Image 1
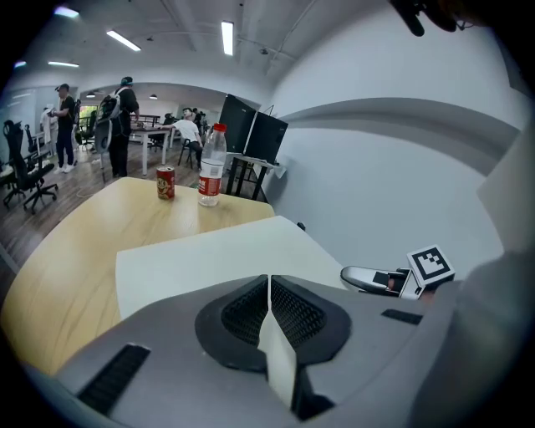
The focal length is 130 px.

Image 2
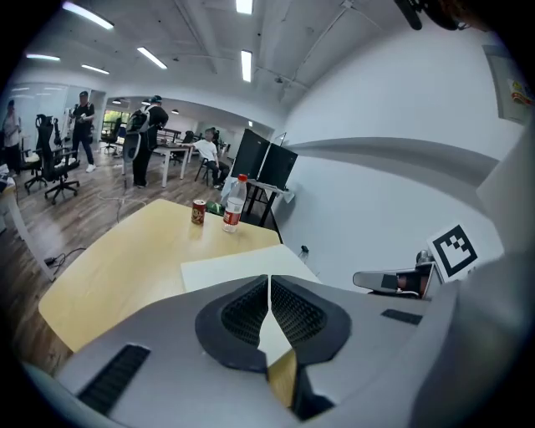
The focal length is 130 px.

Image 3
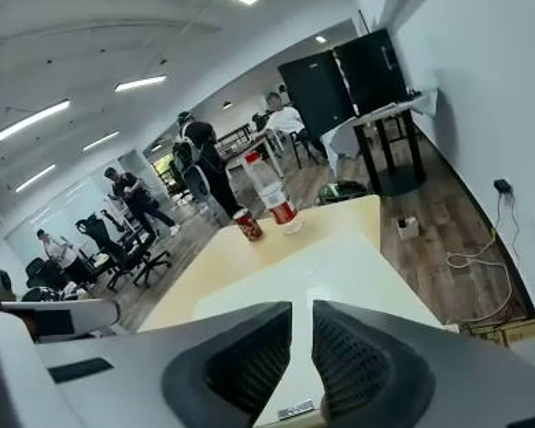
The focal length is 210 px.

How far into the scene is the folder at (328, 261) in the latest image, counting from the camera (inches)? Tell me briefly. The folder at (328, 261) in the latest image sits about 12 inches away.
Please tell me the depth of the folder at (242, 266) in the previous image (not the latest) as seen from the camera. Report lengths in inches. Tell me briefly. Maybe 11 inches.
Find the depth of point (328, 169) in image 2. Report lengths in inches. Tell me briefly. About 49 inches.
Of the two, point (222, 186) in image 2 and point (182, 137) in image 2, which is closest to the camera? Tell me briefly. Point (222, 186) in image 2 is closest.
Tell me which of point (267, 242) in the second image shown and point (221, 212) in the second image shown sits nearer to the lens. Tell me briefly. Point (267, 242) in the second image shown is in front.
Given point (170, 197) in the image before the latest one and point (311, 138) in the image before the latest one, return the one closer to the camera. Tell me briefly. The nearer one is point (311, 138) in the image before the latest one.
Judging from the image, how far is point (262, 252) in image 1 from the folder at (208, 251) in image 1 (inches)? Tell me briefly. They're about 3 inches apart.
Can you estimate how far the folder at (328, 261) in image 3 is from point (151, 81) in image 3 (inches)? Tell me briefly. I'd say 190 inches.
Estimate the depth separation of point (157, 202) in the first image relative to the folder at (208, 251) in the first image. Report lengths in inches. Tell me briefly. 5 inches farther.
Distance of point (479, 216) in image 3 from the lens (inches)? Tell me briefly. About 34 inches from the camera.
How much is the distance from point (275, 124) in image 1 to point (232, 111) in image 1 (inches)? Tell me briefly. The distance is about 20 inches.
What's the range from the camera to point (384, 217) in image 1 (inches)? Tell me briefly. Its depth is about 21 inches.
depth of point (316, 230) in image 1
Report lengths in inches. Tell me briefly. 39 inches, roughly.
